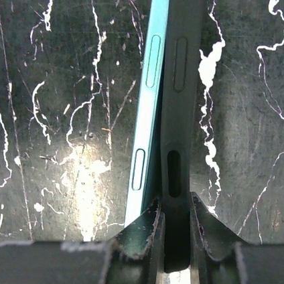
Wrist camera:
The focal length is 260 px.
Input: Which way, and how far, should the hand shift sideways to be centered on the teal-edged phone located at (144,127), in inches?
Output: Left: 0.5 in
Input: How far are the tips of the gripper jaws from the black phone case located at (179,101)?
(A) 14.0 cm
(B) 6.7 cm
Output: (B) 6.7 cm
